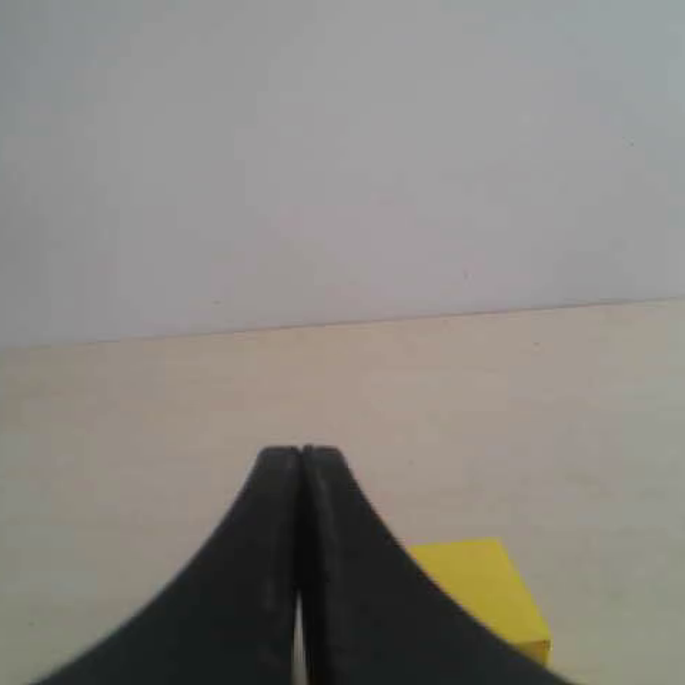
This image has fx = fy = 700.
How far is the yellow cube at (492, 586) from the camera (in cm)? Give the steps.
True size ≈ 6.3 cm
Opposite edges: (448, 542), (552, 646)
Apparent size = √((552 - 448)² + (646 - 542)²) = 147 px
Distance from the camera = focal length · true size / apparent size = 700 · 6.3 / 147 = 30.0 cm
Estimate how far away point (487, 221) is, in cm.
67.9
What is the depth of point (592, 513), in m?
0.43
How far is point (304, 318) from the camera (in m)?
0.71
